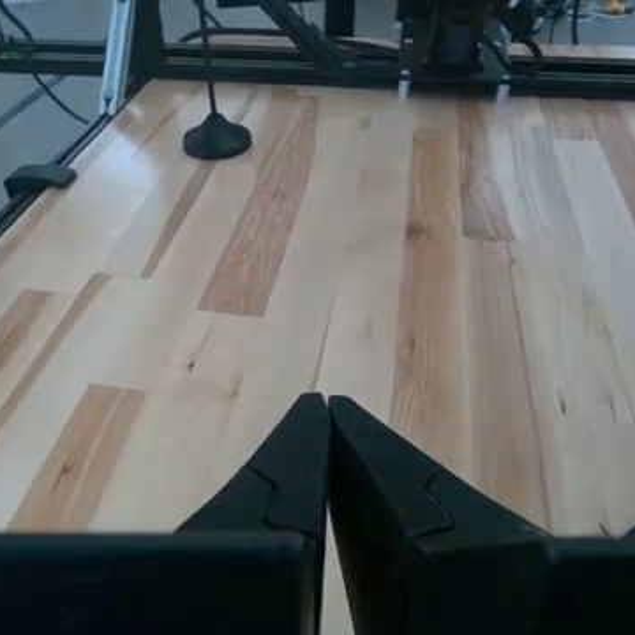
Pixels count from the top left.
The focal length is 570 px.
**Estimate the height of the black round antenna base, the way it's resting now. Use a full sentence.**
In this pose, the height of the black round antenna base is 1.9 cm.

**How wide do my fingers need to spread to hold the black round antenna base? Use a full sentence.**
Width-wise, the black round antenna base comes in at 6.3 cm.

